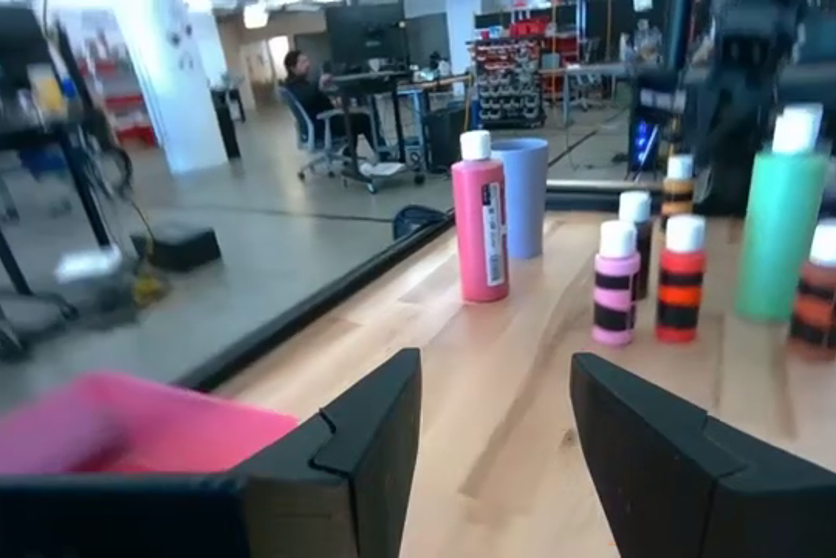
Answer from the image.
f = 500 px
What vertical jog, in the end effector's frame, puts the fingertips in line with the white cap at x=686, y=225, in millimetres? down by 32 mm
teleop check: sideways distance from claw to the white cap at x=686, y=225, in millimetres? right by 166 mm
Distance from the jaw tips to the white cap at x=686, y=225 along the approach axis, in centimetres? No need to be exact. 27 cm
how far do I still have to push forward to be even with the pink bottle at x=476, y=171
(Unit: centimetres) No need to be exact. 36 cm
